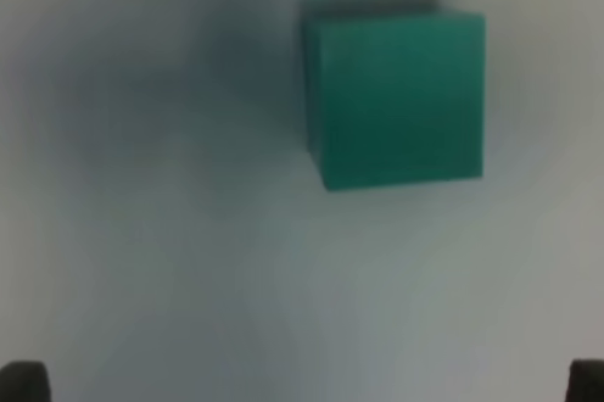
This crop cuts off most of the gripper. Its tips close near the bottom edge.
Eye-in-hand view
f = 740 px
Lining my fingers up with the teal cube takes a sideways move of 19 millimetres right.
Counting only the direction the gripper points, the teal cube is ahead of the jaw tips by 61 millimetres.
On the wrist cam picture, the teal cube is away from where the fingers aim, vertically, by 37 millimetres up.
